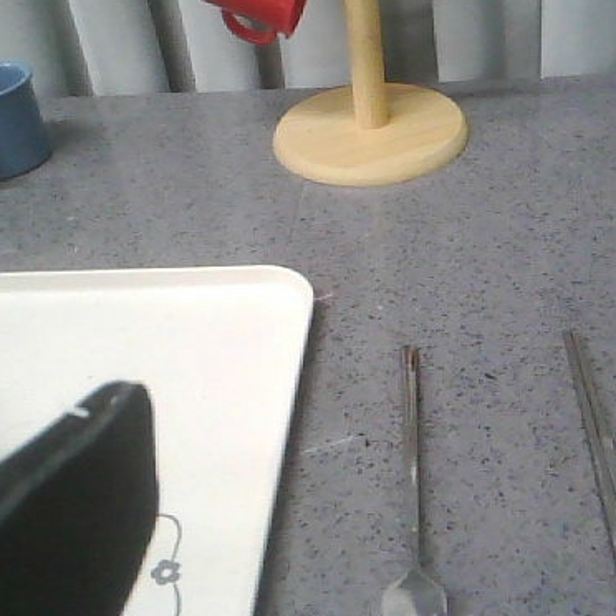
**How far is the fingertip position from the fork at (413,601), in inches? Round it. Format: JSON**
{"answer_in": 9}

